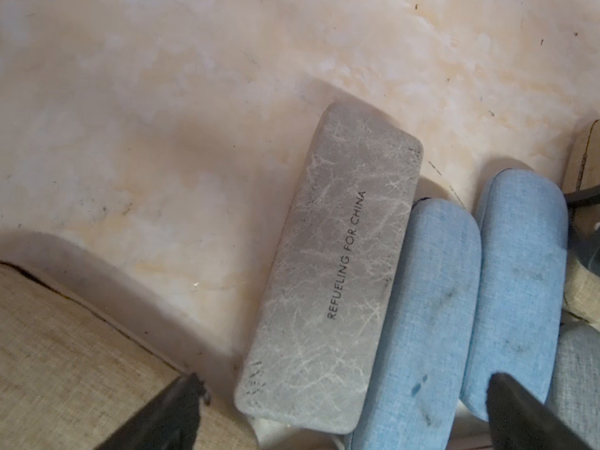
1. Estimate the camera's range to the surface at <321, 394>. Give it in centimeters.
Approximately 16.3 centimeters.
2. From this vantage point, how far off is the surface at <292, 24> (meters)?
That's 0.212 meters.
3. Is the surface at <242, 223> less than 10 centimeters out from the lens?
no
